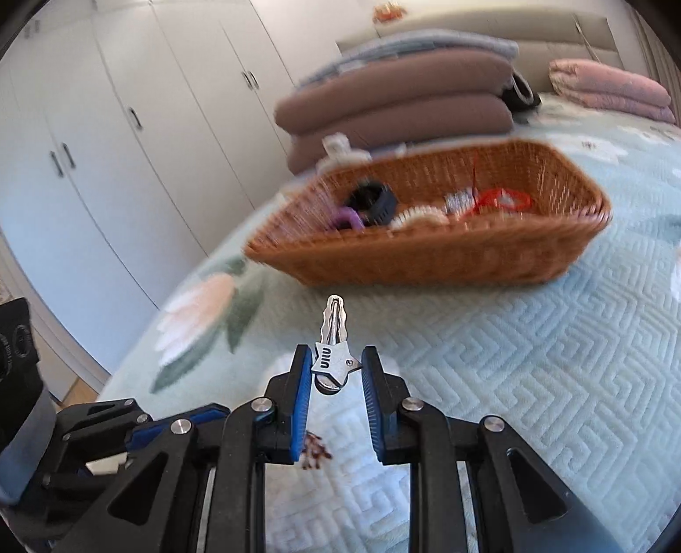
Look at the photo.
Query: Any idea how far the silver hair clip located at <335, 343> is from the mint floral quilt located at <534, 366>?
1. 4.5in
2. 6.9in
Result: 1
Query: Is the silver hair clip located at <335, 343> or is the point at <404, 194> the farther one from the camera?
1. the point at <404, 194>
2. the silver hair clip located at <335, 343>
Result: 1
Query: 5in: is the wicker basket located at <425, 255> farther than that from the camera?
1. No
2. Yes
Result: 2
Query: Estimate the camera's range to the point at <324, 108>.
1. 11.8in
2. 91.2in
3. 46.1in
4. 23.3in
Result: 4
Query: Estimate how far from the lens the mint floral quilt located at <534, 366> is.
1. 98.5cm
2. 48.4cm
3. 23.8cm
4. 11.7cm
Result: 4
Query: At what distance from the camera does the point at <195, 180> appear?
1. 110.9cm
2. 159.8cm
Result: 1
